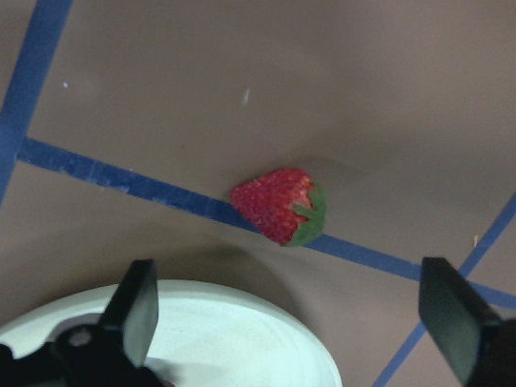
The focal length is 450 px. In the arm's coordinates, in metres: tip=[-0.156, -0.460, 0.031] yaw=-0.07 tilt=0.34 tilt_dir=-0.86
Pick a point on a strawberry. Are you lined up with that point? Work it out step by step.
Strawberry: pixel (279, 206)
Spot straight below the gripper: (278, 242)
Gap right in the image ≈ 0.002 m
Gap up in the image ≈ 0.015 m
Image right, in the arm's axes = (cos(yaw), sin(yaw)) = (cos(-0.07), sin(-0.07)) = (0.998, -0.070)
Image up, in the arm's axes = (-sin(yaw), cos(yaw)) = (0.070, 0.998)
Move = gap right * image right + gap up * image up = 0.002 * (0.998, -0.070) + 0.015 * (0.070, 0.998) = (0.003, 0.015) m
New position = tip + move = (-0.156, -0.460) + (0.003, 0.015) = (-0.153, -0.445) m
Length of the move = sqrt(0.003^2 + 0.015^2) = 0.015 m
Lined up (within 0.02 m)? 0.015 < 0.02, so yes
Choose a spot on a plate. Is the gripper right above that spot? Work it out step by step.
Plate: pixel (220, 335)
Spot straight below the gripper: (278, 242)
Gap right in the image ≈ -0.023 m
Gap up in the image ≈ -0.062 m
Image right, in the arm's axes = (cos(yaw), sin(yaw)) = (cos(-0.07), sin(-0.07)) = (0.998, -0.070)
Image up, in the arm's axes = (-sin(yaw), cos(yaw)) = (0.070, 0.998)
Move = gap right * image right + gap up * image up = -0.023 * (0.998, -0.070) + (-0.062) * (0.070, 0.998) = (-0.027, -0.060) m
New position = tip + move = (-0.156, -0.460) + (-0.027, -0.060) = (-0.183, -0.520) m
Length of the move = sqrt((-0.027)^2 + (-0.060)^2) = 0.066 m
Lined up (within 0.02 m)? 0.066 >= 0.02, so no
